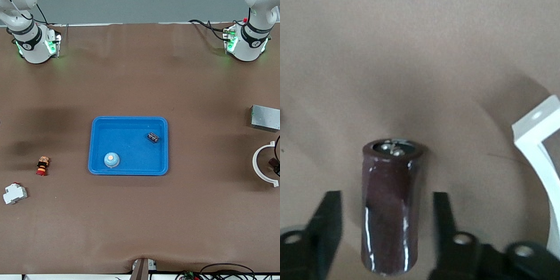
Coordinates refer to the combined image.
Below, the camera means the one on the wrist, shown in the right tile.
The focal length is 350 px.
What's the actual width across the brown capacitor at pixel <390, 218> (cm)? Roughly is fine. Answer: About 3 centimeters
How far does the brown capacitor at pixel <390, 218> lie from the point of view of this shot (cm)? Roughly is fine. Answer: About 16 centimeters
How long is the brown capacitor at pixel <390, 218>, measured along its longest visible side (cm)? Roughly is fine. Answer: About 7 centimeters
